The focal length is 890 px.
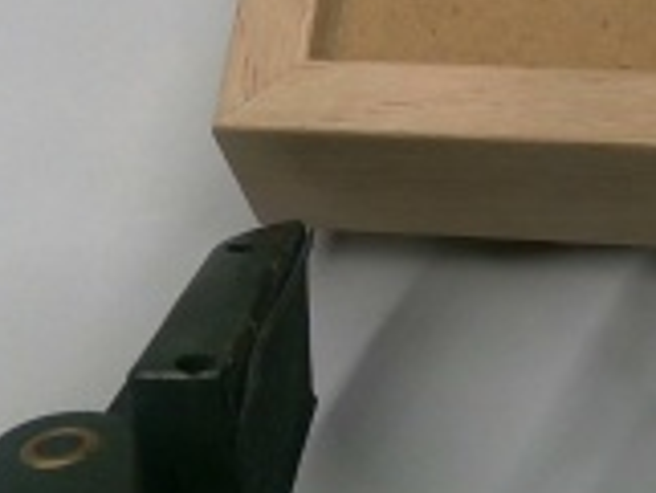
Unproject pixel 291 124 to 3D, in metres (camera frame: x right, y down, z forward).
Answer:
(-0.003, -0.012, 0.086)

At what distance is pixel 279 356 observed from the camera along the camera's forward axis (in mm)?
80

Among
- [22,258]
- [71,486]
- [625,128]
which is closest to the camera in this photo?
[71,486]

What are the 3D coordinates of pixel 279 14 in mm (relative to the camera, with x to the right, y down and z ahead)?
(-5, -24, 92)

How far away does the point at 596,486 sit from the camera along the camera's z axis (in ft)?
0.346

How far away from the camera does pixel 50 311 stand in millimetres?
126

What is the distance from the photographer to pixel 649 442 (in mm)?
107

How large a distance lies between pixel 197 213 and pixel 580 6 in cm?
6.1

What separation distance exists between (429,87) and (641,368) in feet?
0.165

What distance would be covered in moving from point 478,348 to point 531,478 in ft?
0.059

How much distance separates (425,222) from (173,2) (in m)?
0.068

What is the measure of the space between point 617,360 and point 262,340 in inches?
2.21

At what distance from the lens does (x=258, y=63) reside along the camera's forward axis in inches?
3.54

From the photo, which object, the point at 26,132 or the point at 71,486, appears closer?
the point at 71,486

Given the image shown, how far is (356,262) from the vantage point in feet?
0.400

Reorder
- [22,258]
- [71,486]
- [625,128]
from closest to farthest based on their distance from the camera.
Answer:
[71,486], [625,128], [22,258]

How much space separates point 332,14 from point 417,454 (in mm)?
54

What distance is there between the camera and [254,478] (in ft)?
0.235

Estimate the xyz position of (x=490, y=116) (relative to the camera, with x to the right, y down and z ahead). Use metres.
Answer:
(0.016, -0.012, 0.083)

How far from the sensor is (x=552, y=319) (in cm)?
11.4

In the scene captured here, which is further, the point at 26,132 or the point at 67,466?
the point at 26,132

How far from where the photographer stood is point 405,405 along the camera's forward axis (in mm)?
113
